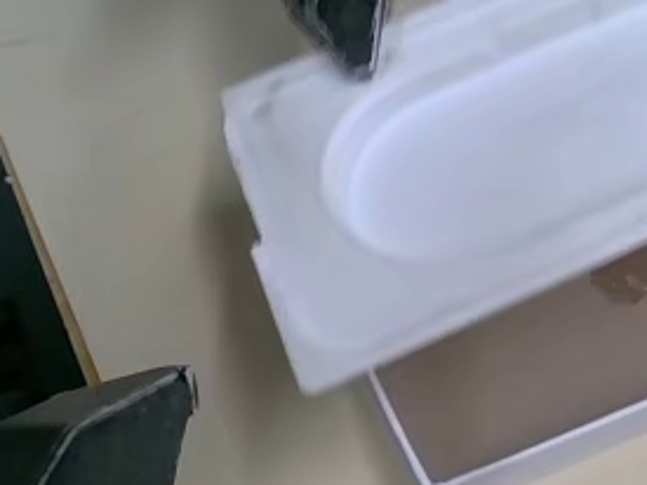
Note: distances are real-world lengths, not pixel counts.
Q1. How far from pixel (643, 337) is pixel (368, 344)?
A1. Approximately 8.6 cm

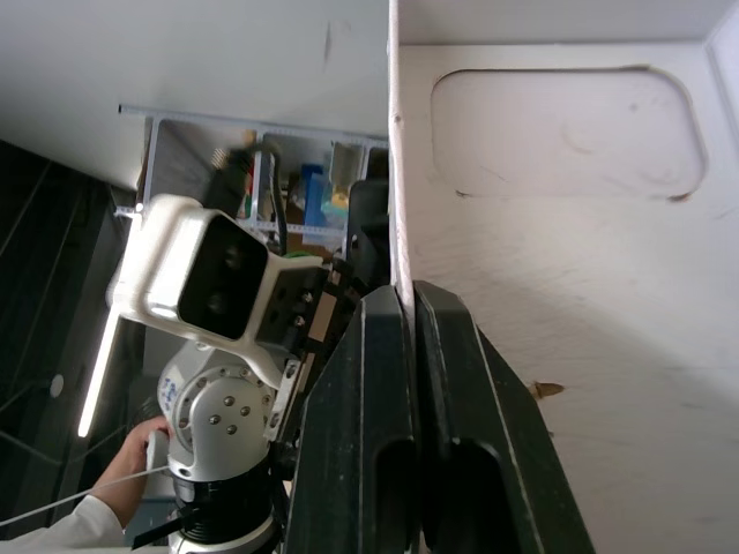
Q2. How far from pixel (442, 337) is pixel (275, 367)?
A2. Approximately 13.7 cm

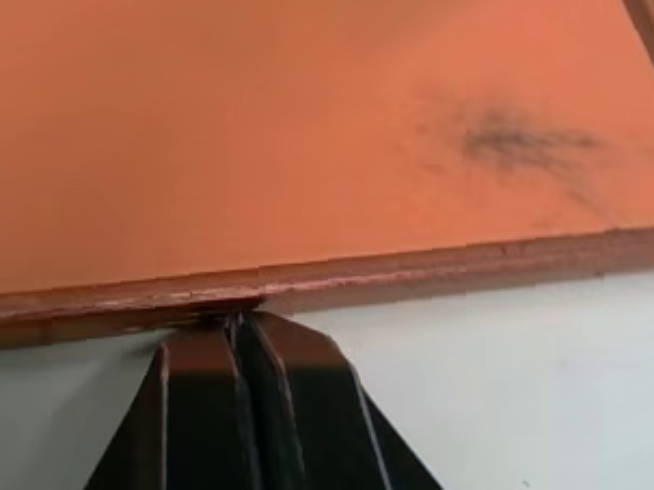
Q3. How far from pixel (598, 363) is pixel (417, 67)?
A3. Approximately 4.7 cm

